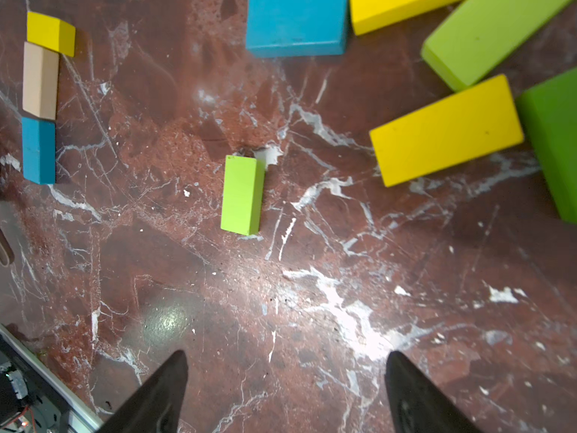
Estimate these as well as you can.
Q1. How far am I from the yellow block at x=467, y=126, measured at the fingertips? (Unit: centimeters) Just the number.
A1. 13

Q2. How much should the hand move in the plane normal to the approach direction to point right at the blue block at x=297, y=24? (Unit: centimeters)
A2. 1 to the right, then 12 up

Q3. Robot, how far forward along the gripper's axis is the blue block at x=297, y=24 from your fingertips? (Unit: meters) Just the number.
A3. 0.11

